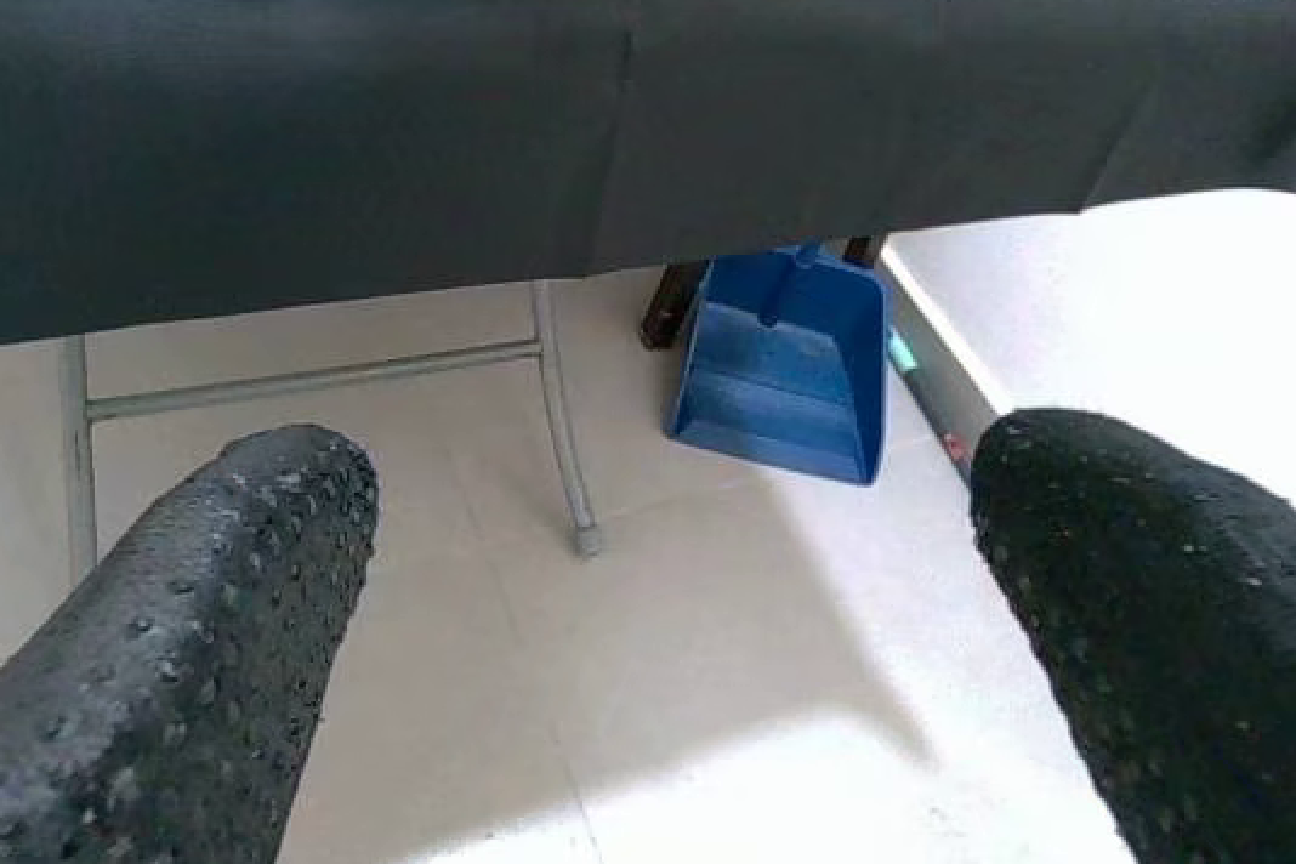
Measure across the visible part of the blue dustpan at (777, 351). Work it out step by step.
Real size ~ 20.5 cm
Opposite edges: (693, 331), (884, 378)
Size in pixels = sqrt((884 - 693)**2 + (378 - 331)**2) = 197 px
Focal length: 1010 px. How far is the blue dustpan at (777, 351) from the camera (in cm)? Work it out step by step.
Depth = focal length * real size / size in pixels = 1010 * 20.5 / 197 = 105.1 cm
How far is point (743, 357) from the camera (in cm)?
105.7
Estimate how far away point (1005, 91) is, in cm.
39.6
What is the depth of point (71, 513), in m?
0.729
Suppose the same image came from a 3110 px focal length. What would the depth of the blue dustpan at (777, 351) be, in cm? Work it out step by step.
Depth = focal length * real size / size in pixels = 3110 * 20.5 / 197 = 323.6 cm
